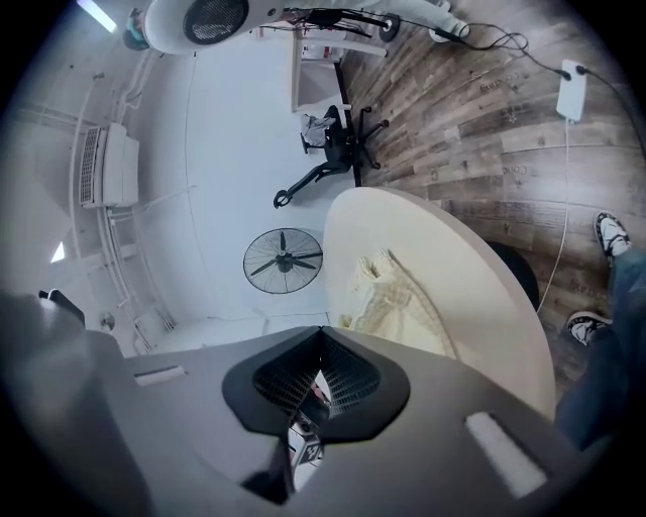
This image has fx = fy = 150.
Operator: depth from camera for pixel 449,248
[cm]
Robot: Somewhere near 9.9 centimeters.
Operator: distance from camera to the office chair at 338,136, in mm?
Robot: Its depth is about 1055 millimeters.
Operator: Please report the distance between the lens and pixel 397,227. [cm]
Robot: That's 16.3 centimeters.
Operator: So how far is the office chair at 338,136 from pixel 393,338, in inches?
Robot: Just about 54.4 inches.
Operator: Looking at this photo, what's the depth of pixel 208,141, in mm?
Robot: Somewhere near 1330 millimeters.
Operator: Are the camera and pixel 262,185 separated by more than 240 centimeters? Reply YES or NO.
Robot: NO.
